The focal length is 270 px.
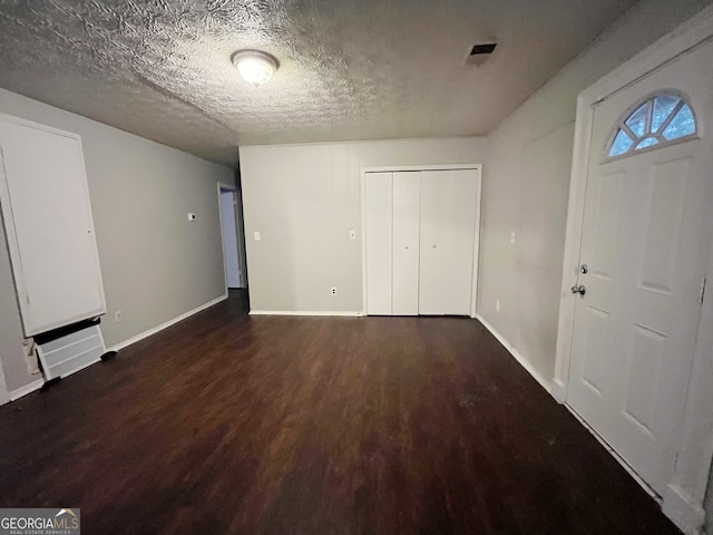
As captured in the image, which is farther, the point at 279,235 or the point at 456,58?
the point at 279,235

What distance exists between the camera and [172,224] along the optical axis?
3.77m

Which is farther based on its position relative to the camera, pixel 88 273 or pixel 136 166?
pixel 136 166

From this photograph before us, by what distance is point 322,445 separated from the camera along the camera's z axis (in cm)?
163

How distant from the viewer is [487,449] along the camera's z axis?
158cm

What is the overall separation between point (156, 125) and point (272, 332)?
8.67 ft

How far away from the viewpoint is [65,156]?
2463mm

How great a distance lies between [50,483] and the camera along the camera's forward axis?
142 cm

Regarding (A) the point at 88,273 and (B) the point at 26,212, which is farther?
(A) the point at 88,273

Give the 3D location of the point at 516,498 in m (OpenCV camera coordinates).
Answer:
(0.76, 1.10, 1.29)

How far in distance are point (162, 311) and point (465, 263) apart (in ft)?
13.5

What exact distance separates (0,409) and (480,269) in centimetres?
472

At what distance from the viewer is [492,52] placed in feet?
5.73

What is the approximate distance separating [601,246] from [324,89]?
228cm

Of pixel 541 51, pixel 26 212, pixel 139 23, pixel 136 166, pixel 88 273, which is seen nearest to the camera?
pixel 139 23

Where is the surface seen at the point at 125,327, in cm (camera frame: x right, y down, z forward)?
(-264, 68, 310)

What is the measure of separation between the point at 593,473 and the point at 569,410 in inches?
20.6

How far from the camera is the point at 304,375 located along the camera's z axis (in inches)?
95.3

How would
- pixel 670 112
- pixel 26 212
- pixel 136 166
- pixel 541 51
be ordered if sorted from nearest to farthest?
pixel 670 112, pixel 541 51, pixel 26 212, pixel 136 166

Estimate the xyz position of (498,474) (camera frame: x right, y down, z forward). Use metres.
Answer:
(0.74, 1.08, 1.42)

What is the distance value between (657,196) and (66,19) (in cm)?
308

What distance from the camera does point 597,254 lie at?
1639 mm

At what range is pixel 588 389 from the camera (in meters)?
1.73
